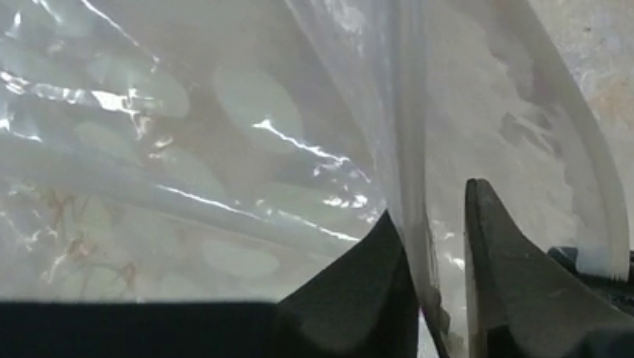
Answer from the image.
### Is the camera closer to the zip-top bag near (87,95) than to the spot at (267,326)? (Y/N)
N.

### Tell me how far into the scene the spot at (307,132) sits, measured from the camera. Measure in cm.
29.4

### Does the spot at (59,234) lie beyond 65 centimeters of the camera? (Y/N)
N.

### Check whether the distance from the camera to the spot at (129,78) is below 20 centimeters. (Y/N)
N.

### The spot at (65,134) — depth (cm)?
30.2

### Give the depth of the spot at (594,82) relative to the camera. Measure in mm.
290

